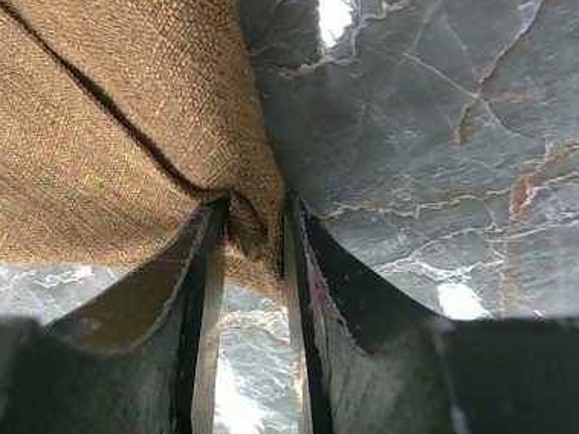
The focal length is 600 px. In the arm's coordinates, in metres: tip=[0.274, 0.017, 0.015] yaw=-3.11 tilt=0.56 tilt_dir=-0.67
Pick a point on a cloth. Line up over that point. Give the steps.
Cloth: at (14, 80)
Spot straight below the gripper: (253, 211)
Error right in the picture: about -0.065 m
Error up in the picture: about 0.027 m
Picture right, in the arm's axes = (cos(yaw), sin(yaw)) = (cos(-3.11), sin(-3.11)) = (-1.000, -0.032)
Picture up, in the arm's axes = (-sin(yaw), cos(yaw)) = (0.032, -1.000)
Move = error right * picture right + error up * picture up = -0.065 * (-1.000, -0.032) + 0.027 * (0.032, -1.000) = (0.066, -0.025) m
Target = tip + move = (0.274, 0.017) + (0.066, -0.025) = (0.340, -0.008) m
Length of the move = sqrt(0.066^2 + (-0.025)^2) = 0.071 m
Lined up to begin with (within 0.02 m)? 0.071 >= 0.02, so no
